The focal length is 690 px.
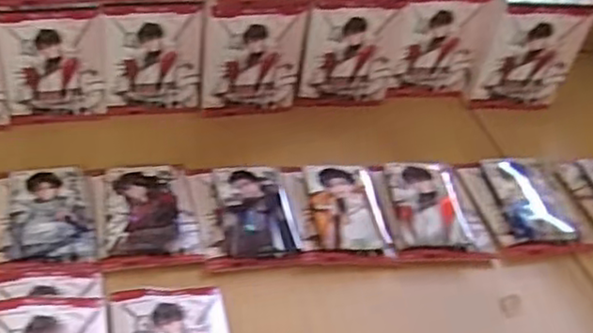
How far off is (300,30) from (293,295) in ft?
0.764

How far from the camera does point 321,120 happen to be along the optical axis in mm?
647

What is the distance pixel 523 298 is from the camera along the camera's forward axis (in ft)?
1.690

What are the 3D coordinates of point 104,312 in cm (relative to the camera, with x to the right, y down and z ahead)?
(-12.0, 9.2, 41.8)

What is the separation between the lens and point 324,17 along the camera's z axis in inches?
23.11

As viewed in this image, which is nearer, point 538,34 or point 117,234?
point 117,234

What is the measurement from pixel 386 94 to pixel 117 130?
253 millimetres

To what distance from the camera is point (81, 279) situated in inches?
17.63

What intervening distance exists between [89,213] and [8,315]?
114 millimetres

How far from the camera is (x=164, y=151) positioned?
561 mm

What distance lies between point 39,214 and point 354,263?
228 mm

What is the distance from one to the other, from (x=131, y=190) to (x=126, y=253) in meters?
0.056

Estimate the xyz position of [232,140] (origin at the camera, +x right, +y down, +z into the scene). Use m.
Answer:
(-0.056, -0.023, 0.600)

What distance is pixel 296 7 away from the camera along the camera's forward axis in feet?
1.857

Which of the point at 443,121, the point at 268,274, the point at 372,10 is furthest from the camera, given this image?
the point at 443,121

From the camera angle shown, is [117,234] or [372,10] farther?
[372,10]

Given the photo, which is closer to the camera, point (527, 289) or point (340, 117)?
point (527, 289)

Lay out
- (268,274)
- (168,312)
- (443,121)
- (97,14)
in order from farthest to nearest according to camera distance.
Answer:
(443,121)
(97,14)
(268,274)
(168,312)

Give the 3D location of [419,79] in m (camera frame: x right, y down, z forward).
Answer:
(0.113, -0.081, 0.671)

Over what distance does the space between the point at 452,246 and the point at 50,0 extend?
1.147 feet

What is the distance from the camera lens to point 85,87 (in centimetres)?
56.9

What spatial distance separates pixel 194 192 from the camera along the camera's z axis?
528 mm

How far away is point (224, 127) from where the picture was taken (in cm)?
60.5
